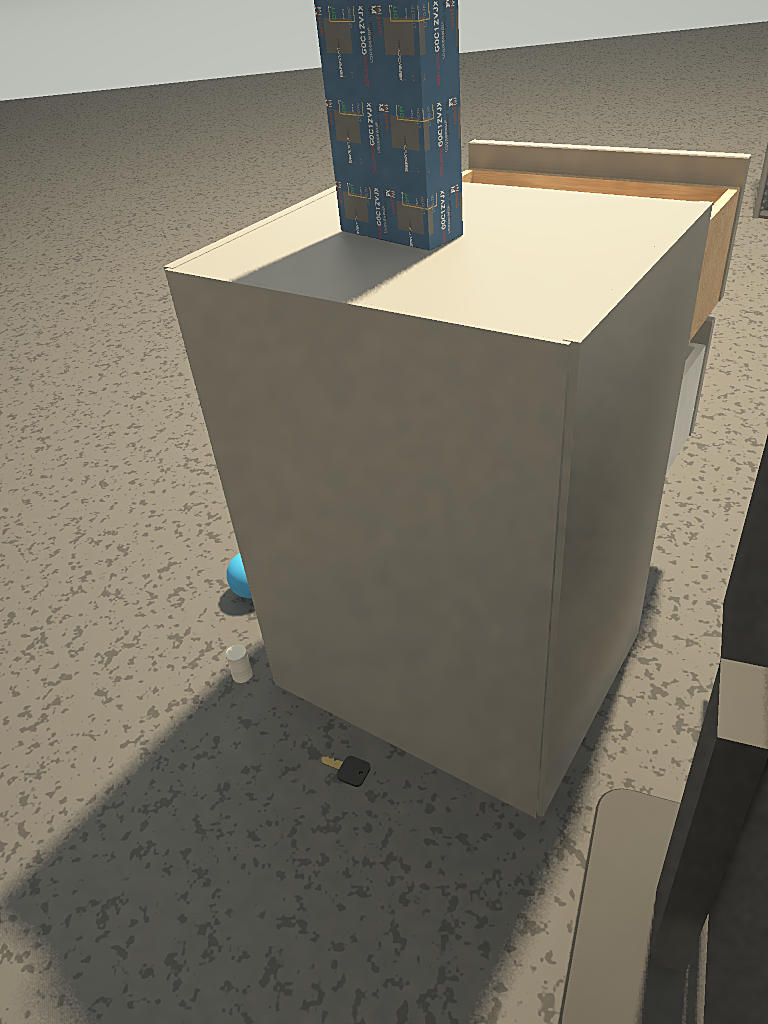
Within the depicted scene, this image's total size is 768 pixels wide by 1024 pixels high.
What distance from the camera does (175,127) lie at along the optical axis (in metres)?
3.315

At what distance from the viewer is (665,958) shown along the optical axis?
21.36 inches

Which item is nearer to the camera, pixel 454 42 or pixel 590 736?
pixel 454 42

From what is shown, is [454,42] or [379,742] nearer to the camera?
[454,42]

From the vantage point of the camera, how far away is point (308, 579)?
0.648m

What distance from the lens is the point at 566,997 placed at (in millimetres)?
539

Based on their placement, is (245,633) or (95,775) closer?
(95,775)

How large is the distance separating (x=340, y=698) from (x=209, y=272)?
41.6 centimetres

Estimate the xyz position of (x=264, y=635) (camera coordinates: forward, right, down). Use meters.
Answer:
(0.751, -0.119, 0.123)

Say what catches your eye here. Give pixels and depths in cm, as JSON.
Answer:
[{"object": "cylinder", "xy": [239, 663], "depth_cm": 78.8}]

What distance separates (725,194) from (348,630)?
0.507 metres

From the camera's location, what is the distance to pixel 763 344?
1299 mm

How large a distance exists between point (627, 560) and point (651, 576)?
9.97 inches

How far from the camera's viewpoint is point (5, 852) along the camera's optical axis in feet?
2.214

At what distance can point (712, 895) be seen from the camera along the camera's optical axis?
18.68 inches

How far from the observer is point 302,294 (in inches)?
18.49

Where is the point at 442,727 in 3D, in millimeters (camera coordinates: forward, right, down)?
(661, 51, 188)

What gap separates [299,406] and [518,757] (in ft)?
1.101
